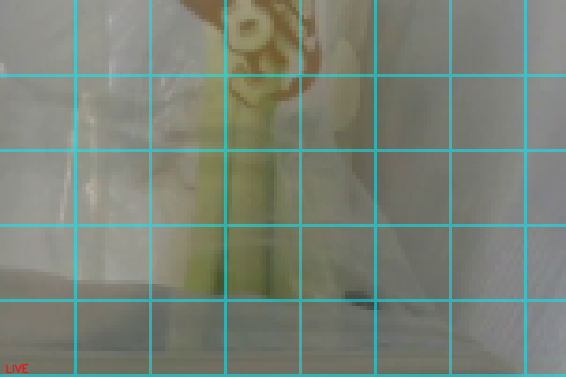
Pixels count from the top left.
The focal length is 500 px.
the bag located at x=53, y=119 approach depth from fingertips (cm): 11
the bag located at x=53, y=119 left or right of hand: left
